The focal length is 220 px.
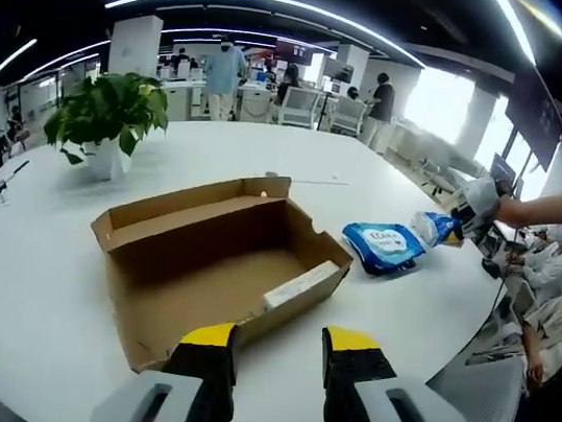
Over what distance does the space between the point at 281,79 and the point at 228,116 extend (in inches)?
35.52

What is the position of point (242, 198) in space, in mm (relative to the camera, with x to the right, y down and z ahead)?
(-77, -24, 435)

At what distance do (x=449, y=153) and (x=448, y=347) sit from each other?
166.24 inches

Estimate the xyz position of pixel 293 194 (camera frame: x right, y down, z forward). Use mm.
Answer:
(32, -41, 556)

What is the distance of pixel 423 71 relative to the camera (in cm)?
342.7

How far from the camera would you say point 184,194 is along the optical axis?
40.0 cm

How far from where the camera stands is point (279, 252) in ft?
1.25

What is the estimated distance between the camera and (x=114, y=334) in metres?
0.20

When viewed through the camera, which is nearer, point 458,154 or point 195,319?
point 195,319

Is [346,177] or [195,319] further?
[346,177]

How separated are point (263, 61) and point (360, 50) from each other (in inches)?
102.79

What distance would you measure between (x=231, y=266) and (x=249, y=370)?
0.542ft

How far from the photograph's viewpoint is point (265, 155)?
732 millimetres

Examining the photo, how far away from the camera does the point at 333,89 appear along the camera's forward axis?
3279mm

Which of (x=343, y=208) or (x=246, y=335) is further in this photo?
(x=343, y=208)

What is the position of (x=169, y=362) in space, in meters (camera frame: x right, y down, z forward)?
(-0.043, 0.057, 0.061)

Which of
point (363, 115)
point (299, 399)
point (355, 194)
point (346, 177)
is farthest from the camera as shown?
point (363, 115)

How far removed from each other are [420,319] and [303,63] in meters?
3.37

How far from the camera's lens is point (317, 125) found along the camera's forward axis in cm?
341.1

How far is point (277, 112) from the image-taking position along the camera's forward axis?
259.0 centimetres

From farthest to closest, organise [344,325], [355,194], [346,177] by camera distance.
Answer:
[346,177] > [355,194] > [344,325]

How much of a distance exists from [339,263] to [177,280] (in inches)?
9.48

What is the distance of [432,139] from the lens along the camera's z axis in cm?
333.9
